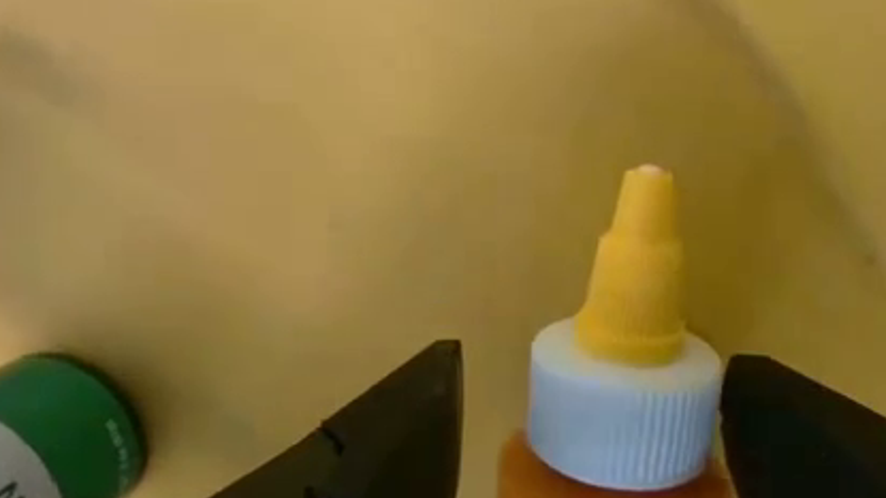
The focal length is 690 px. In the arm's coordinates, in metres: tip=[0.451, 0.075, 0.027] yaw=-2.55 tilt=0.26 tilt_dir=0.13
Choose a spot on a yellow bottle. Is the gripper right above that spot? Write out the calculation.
Yellow bottle: pixel (613, 492)
Spot straight below the gripper: (601, 375)
Error right in the image ≈ 0.004 m
Error up in the image ≈ -0.008 m
Image right, in the arm's axes = (cos(yaw), sin(yaw)) = (cos(-2.55), sin(-2.55)) = (-0.830, -0.558)
Image up, in the arm's axes = (-sin(yaw), cos(yaw)) = (0.558, -0.830)
Move = error right * image right + error up * image up = 0.004 * (-0.830, -0.558) + (-0.008) * (0.558, -0.830) = (-0.008, 0.004) m
New position = tip + move = (0.451, 0.075) + (-0.008, 0.004) = (0.443, 0.079) m
Distance to move = sqrt((-0.008)^2 + 0.004^2) = 0.009 m
Lined up (within 0.02 m)? 0.009 < 0.02, so yes
